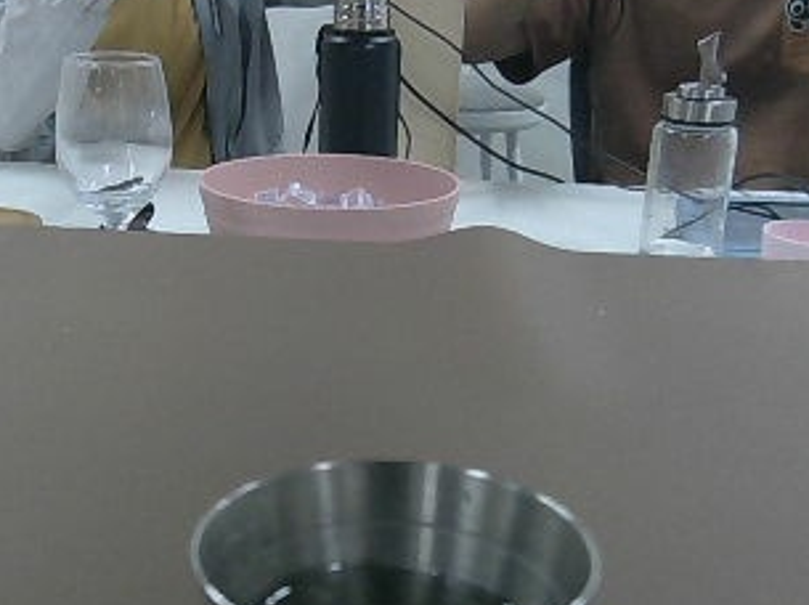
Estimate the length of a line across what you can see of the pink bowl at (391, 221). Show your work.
Physical size ≈ 18.0 cm
Edge pixels: (202, 197), (457, 197)
Size in the image = 457 − 202 = 255 px
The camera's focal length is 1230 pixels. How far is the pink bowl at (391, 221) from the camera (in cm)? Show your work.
Distance = focal length × physical size ÷ size in the image = 1230 × 18.0 ÷ 255 = 86.8 cm
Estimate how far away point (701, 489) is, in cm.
42.3
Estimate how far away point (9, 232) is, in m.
0.73
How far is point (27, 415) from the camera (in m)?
0.47
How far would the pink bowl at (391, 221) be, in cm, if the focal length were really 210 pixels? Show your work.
Distance = focal length × physical size ÷ size in the image = 210 × 18.0 ÷ 255 = 14.8 cm
